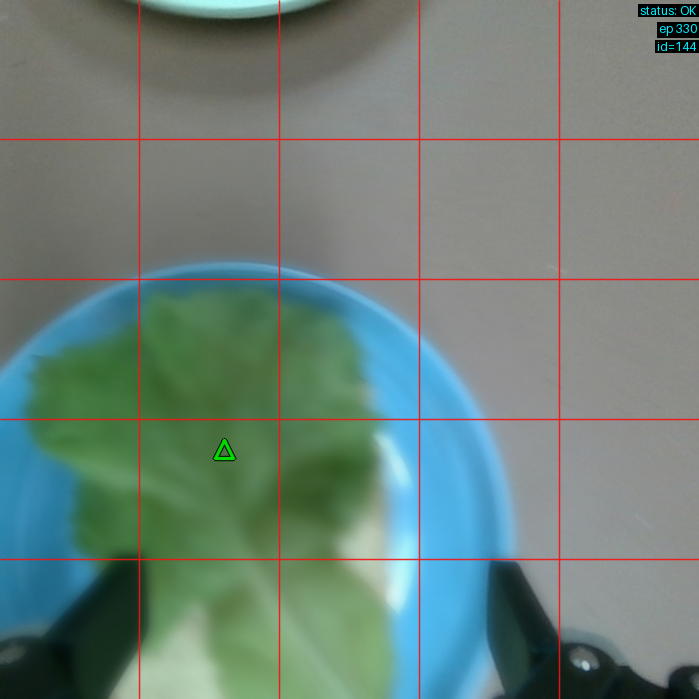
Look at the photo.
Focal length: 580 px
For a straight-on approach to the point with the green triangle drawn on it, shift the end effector 3.3 cm to the left and 2.9 cm up.
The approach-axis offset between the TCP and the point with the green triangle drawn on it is 2.7 cm.
